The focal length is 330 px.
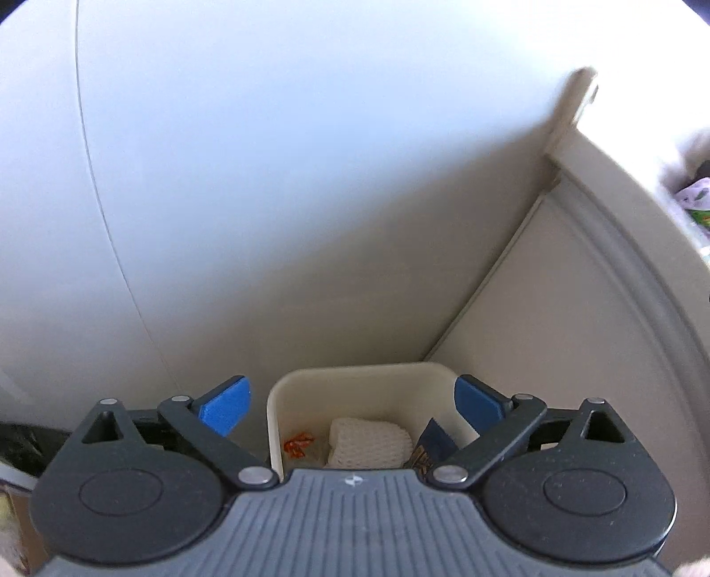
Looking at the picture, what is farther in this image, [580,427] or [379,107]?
[379,107]

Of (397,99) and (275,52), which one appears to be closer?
(275,52)

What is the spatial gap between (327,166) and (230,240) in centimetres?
8.4

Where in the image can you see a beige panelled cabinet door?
(577,333)

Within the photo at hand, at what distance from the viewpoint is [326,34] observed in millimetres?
121

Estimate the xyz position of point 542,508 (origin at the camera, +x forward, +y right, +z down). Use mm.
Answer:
(42, 34, 37)

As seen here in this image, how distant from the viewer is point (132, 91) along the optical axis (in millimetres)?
109

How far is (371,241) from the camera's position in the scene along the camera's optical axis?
254 millimetres

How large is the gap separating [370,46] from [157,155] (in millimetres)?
130

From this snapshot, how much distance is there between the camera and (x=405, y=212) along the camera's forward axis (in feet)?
0.780

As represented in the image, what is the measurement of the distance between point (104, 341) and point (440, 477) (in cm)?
31.9

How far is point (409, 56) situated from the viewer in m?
0.140

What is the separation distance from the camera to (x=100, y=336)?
0.776ft

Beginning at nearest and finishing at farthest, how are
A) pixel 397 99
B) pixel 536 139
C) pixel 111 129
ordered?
1. pixel 111 129
2. pixel 397 99
3. pixel 536 139

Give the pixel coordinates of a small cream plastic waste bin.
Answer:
(362, 377)

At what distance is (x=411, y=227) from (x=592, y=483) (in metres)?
0.229

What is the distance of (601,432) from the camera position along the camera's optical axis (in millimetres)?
69

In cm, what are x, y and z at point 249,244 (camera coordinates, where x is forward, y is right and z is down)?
(22.0, -7.5, -4.0)

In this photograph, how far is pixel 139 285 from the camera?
21.2cm
